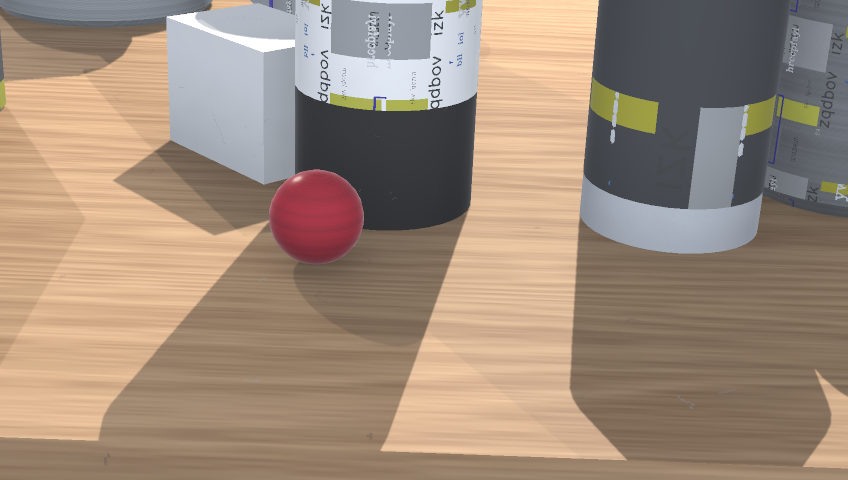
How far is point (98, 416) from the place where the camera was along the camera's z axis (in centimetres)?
32.0

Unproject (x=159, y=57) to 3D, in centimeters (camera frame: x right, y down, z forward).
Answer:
(-12.0, -8.3, 61.3)

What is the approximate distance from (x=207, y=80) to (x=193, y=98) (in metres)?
0.013

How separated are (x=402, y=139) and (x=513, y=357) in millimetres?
96

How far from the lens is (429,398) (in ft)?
1.098

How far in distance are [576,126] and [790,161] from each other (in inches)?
4.23

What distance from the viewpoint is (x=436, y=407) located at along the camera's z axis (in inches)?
13.02

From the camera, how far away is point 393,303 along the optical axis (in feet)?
1.261

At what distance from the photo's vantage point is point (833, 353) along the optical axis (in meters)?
0.367

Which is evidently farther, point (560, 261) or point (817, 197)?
point (817, 197)

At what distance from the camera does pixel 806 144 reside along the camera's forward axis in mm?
453

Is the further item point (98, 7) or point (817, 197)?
point (98, 7)

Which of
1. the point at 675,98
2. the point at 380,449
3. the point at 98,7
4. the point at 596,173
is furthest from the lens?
the point at 98,7

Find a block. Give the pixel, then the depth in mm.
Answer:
(235, 88), 467 mm

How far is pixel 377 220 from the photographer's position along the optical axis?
43.3 centimetres

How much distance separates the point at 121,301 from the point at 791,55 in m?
0.231

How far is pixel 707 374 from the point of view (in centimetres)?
35.2

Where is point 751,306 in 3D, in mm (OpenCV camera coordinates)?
(95, 19, 392)
